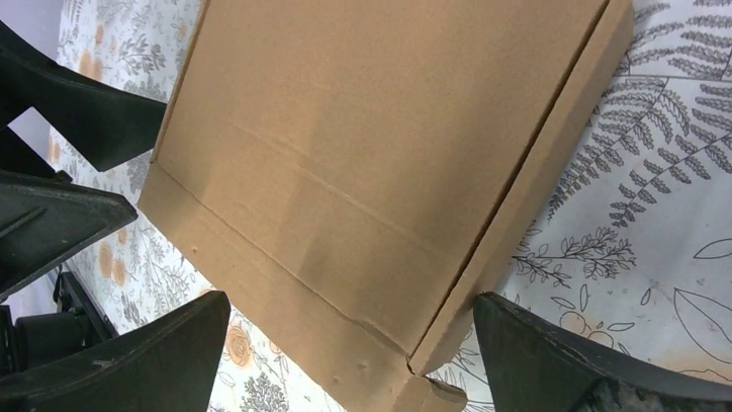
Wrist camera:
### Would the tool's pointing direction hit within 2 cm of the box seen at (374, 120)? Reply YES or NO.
NO

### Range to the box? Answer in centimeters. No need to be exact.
approx. 16 cm

